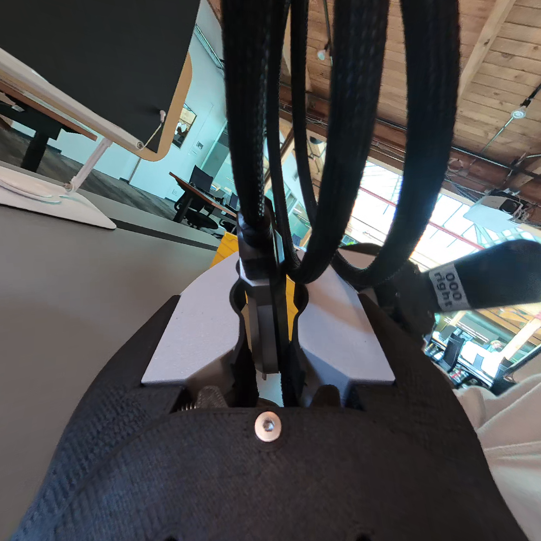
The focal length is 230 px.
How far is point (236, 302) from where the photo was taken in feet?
0.323

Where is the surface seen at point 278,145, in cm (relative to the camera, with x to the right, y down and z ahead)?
(0.3, -4.9, 8.9)

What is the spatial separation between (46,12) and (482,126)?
4394 mm

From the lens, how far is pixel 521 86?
2.333 metres

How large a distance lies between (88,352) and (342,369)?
21.4 cm

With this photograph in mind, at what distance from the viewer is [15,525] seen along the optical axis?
0.098m

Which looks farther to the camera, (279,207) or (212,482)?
(279,207)

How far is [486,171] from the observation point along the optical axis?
11.339 ft

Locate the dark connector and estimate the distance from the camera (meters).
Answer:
(259,293), 0.094 meters

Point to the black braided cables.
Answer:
[351, 132]

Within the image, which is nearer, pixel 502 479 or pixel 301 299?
pixel 301 299

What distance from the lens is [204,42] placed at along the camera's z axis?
12.965 ft

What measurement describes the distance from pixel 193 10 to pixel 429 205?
64.6 cm

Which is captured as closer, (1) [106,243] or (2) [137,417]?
(2) [137,417]

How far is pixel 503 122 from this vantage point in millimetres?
2783

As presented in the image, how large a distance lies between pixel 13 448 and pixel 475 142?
15.788ft

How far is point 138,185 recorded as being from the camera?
4.760 metres

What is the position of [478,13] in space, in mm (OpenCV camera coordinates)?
(1867, -2302, 2036)

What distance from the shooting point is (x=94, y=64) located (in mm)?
332
